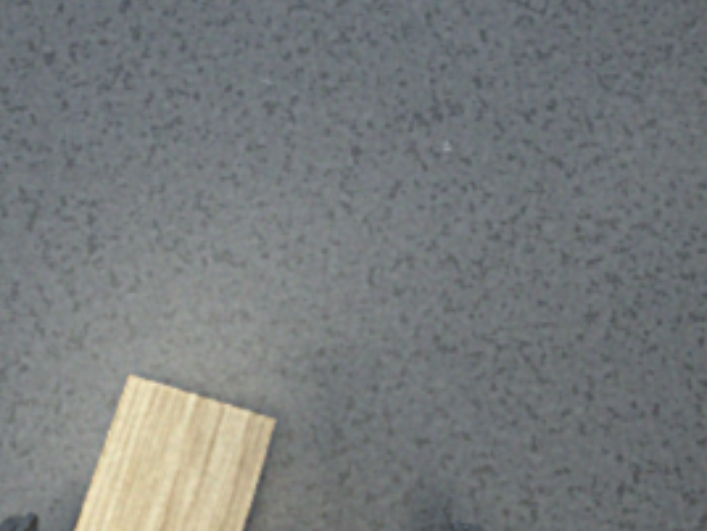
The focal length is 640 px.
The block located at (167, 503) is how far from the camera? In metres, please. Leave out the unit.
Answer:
0.148
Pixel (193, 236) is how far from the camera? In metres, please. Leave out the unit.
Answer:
0.187
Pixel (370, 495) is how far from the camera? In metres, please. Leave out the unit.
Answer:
0.175
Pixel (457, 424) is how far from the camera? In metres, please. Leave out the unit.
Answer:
0.183
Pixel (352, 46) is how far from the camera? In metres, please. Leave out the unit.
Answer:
0.209
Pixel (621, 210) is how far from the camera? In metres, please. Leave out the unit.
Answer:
0.206
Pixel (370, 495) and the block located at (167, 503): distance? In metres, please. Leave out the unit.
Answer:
0.056
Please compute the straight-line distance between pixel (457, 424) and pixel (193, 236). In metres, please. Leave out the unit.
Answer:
0.094
